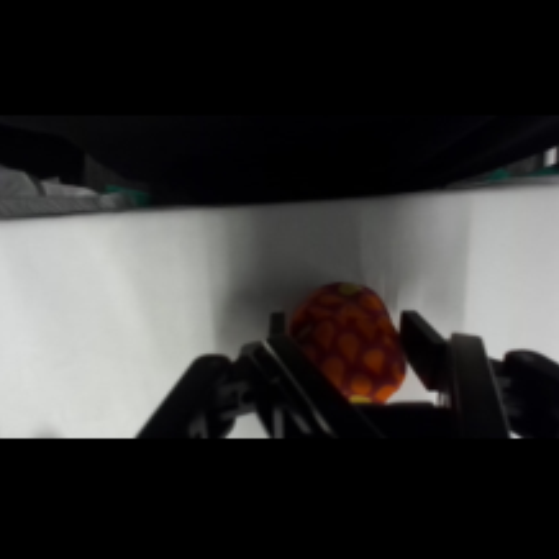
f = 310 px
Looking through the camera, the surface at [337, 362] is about 14 centimeters away.
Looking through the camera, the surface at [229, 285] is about 18 centimeters away.
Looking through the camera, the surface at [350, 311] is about 14 centimeters away.
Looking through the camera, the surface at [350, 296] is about 15 centimeters away.
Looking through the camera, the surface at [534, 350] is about 19 centimeters away.
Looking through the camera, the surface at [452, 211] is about 18 centimeters away.
